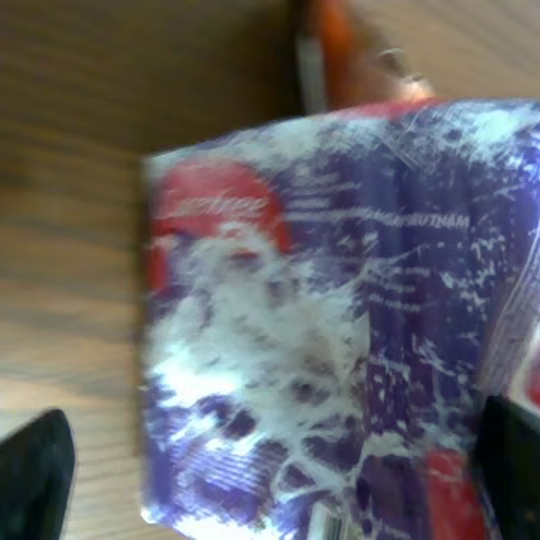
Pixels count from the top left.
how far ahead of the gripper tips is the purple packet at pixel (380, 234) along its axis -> 2.3 cm
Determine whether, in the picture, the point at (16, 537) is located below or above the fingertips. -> below
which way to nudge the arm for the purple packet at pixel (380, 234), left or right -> right
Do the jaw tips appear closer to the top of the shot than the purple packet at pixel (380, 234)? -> no
